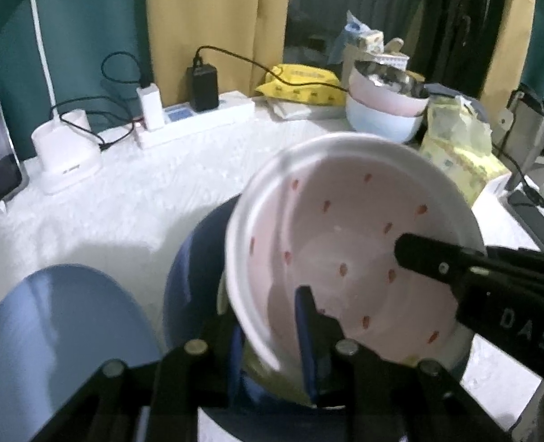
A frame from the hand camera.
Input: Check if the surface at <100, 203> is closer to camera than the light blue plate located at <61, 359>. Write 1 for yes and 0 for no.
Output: 0
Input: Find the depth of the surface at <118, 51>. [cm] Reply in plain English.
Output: I'd estimate 32.0cm.
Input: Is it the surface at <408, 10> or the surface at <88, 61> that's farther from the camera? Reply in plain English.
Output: The surface at <408, 10> is the farther one.
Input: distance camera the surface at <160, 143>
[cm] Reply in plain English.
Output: The surface at <160, 143> sits about 36.4cm away.
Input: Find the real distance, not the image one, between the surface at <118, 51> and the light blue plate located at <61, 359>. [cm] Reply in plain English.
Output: Best guess: 41.6cm.
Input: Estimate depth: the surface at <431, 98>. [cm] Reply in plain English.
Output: Looks like 32.5cm.
